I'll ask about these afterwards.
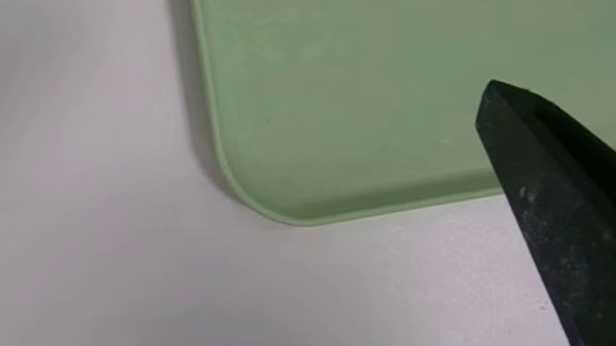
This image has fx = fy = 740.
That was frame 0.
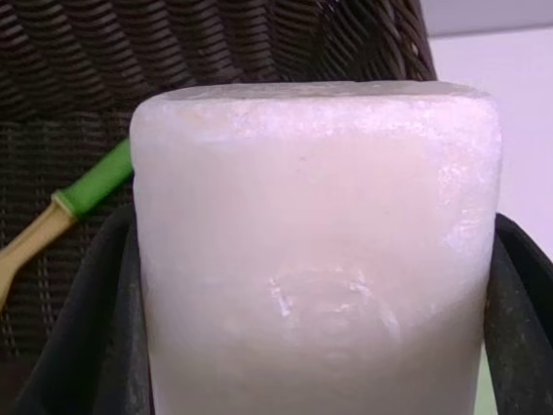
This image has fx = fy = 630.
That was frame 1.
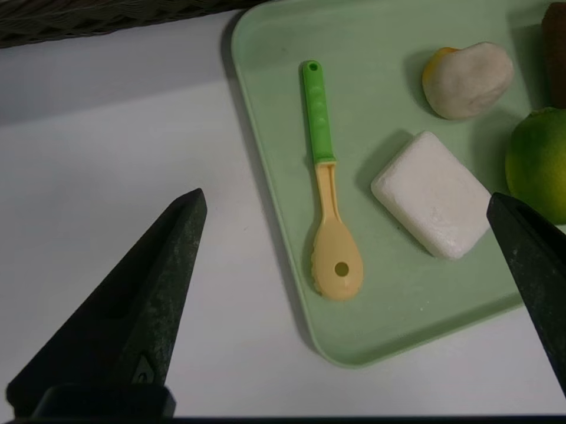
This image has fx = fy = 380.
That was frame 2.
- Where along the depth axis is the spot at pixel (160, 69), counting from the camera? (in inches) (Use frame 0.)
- 10.7 inches
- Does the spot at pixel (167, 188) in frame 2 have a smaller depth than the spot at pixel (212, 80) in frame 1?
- Yes
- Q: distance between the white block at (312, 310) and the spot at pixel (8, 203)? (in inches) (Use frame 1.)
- 9.7 inches
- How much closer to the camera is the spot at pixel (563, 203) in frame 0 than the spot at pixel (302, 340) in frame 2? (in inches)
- 6.6 inches
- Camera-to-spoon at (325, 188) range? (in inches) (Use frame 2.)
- 10.8 inches
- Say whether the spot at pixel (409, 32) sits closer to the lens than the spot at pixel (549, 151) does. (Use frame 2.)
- No
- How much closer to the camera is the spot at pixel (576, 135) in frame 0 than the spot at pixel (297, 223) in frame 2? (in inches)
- 6.4 inches
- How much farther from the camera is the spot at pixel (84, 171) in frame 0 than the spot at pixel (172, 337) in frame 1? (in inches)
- 6.0 inches
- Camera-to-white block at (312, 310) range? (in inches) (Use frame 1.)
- 4.4 inches
